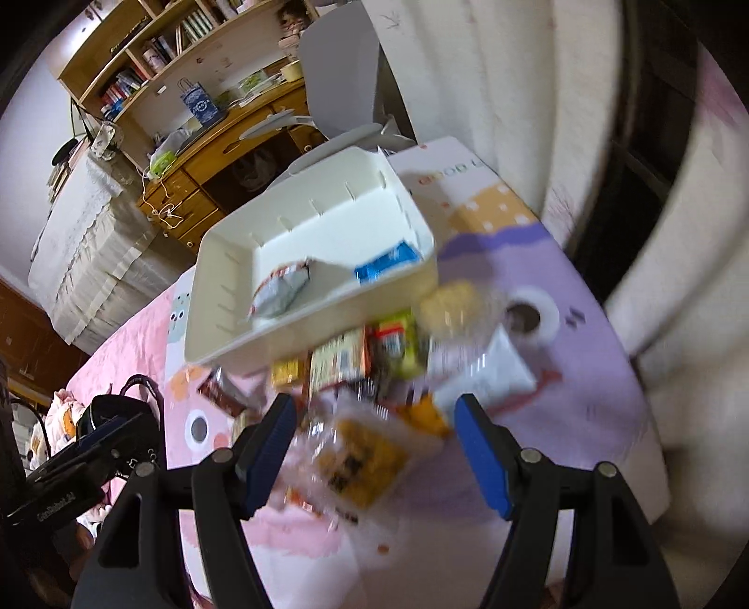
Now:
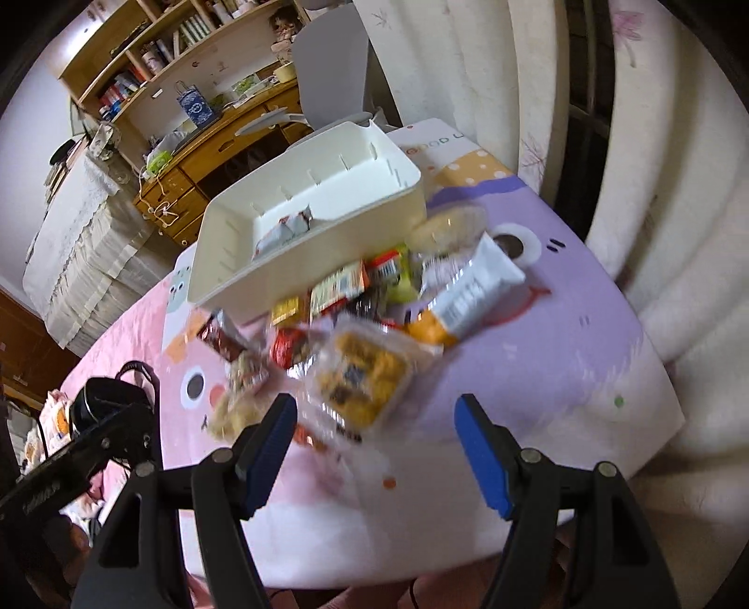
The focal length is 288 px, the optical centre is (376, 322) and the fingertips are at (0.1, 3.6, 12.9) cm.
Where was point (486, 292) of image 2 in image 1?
[493, 397]
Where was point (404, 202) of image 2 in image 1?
[413, 277]
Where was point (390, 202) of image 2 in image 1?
[397, 280]
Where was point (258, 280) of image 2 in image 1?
[255, 345]
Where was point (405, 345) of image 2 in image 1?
[405, 436]
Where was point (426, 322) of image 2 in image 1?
[429, 413]
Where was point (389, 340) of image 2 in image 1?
[389, 430]
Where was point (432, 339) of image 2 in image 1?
[434, 430]
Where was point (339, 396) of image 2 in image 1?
[338, 482]
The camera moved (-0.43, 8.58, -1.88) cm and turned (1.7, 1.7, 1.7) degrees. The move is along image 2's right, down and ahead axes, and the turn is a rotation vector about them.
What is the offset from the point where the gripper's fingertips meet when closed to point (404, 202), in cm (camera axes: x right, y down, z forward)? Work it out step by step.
Same point in image 1: (413, 277)
Lens distortion: too large to triangulate
Estimated depth ≈ 27.1 cm
Right of the camera ≈ 2.9 cm
Down from the camera ≈ -12.1 cm
From the fingertips = (right, down, depth) - fingertips = (2.9, -12.1, 27.1) - (0.1, 3.6, 12.9) = (2.8, -15.7, 14.2) cm
Between the fingers? no
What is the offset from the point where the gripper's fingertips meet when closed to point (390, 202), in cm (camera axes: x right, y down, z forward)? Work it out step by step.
Same point in image 1: (397, 280)
Lens distortion: too large to triangulate
Estimated depth ≈ 26.6 cm
Right of the camera ≈ 1.4 cm
Down from the camera ≈ -11.8 cm
From the fingertips = (right, down, depth) - fingertips = (1.4, -11.8, 26.6) - (0.1, 3.6, 12.9) = (1.3, -15.4, 13.7) cm
Between the fingers? no
